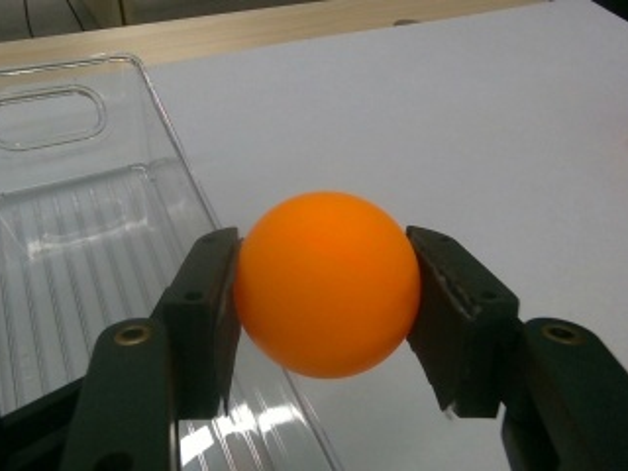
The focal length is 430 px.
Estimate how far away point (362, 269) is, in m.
0.072
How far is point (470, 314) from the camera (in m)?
0.062
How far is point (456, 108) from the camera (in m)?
0.347
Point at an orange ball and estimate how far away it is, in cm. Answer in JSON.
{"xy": [328, 267], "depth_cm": 7.2}
